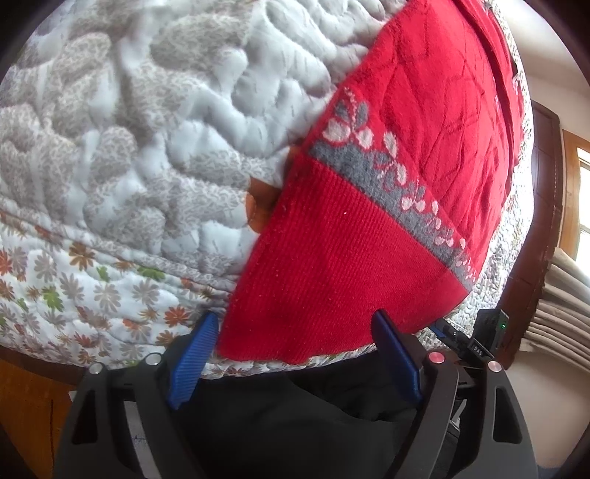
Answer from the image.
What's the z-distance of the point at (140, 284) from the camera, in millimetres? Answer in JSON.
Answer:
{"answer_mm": 87}
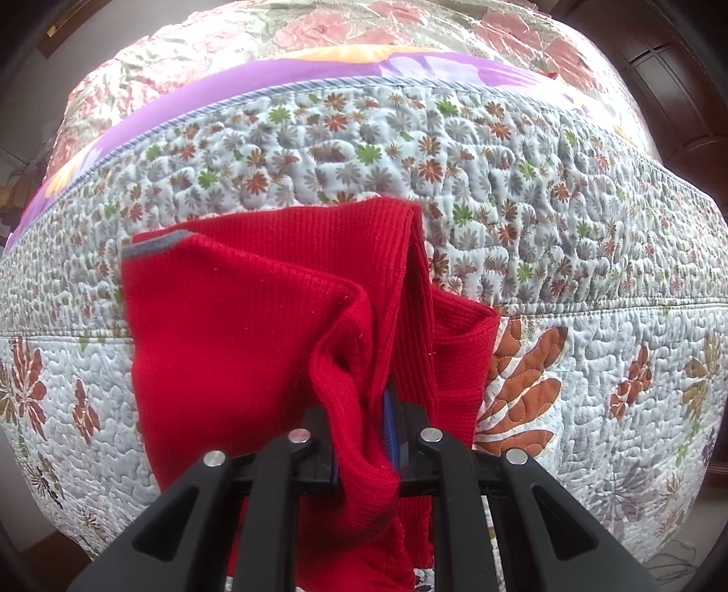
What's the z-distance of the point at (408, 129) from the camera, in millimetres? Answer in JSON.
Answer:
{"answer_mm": 144}
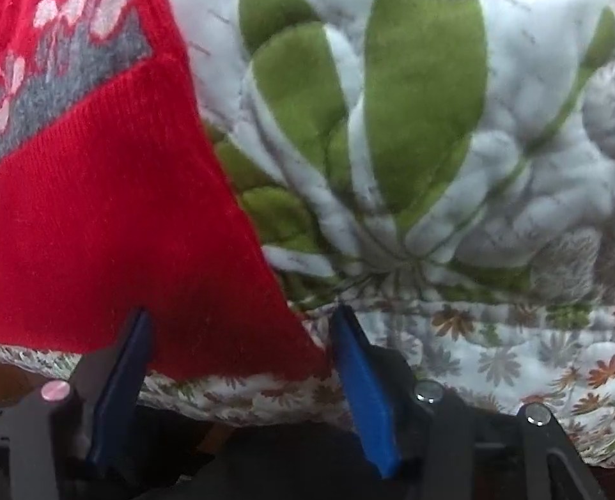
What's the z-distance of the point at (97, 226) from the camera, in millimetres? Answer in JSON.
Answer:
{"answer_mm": 125}
